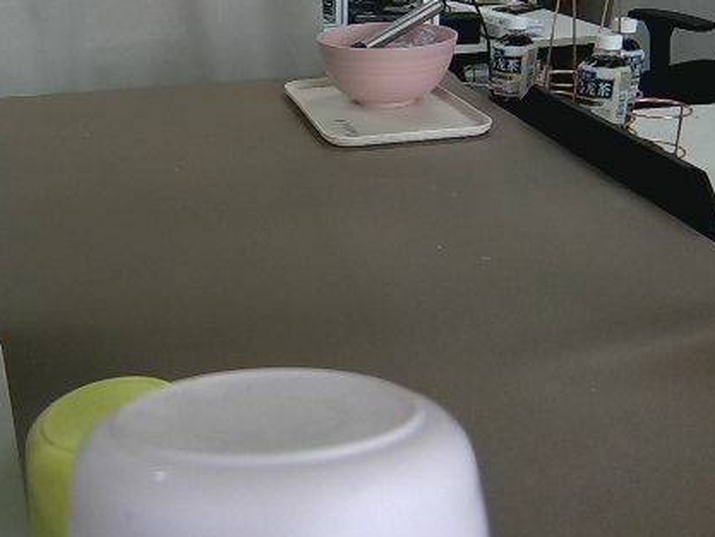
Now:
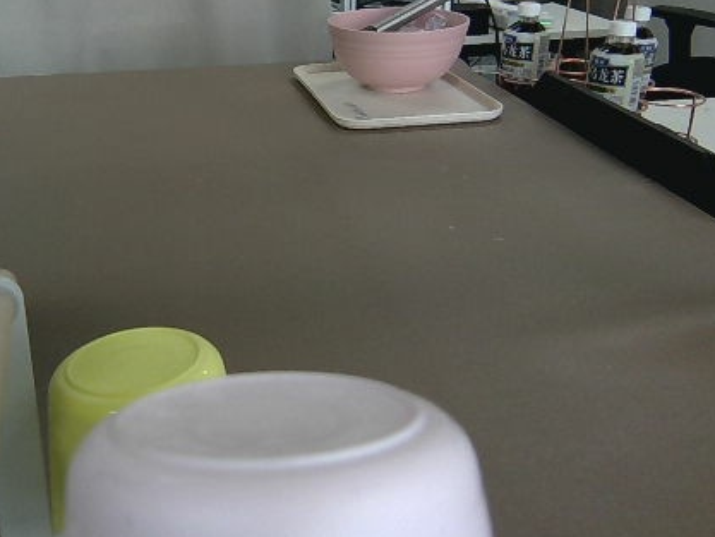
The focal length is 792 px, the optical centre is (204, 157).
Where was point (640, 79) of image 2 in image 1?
[627, 92]
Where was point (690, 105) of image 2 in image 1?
[677, 116]
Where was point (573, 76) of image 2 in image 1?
[561, 88]
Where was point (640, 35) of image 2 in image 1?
[626, 47]
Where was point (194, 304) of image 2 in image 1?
[184, 331]
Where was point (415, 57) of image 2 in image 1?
[405, 72]
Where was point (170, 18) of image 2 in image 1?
[163, 32]
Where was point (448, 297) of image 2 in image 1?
[436, 320]
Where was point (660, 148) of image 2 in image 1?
[647, 163]
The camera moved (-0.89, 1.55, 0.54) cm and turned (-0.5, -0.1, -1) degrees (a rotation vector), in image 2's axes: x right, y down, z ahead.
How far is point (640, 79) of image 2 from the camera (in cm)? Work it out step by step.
Match in image 1: (627, 92)
Lens distortion: small
With the camera's turn undone = (627, 92) rotated by (0.5, 0.1, 1) degrees = (630, 92)
Parallax in y = 92 - 79 = 13 px
Pixels from centre = 92 - 157 = -65 px
Depth = (focal length * move down - pixels from centre * move ahead) / parallax = (792 * 1.55 - (-65) * 0.54) / 13 = (1227.6 - (-35.1)) / 13 = 1262.7 / 13 = 97.1 cm
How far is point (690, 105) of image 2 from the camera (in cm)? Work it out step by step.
Match in image 1: (677, 116)
Lens distortion: small
With the camera's turn undone = (677, 116) rotated by (0.5, 0.1, 1) degrees = (680, 117)
Parallax in y = 117 - 105 = 12 px
Pixels from centre = 117 - 157 = -40 px
Depth = (focal length * move down - pixels from centre * move ahead) / parallax = (792 * 1.55 - (-40) * 0.54) / 12 = (1227.6 - (-21.6)) / 12 = 1249.2 / 12 = 104.1 cm
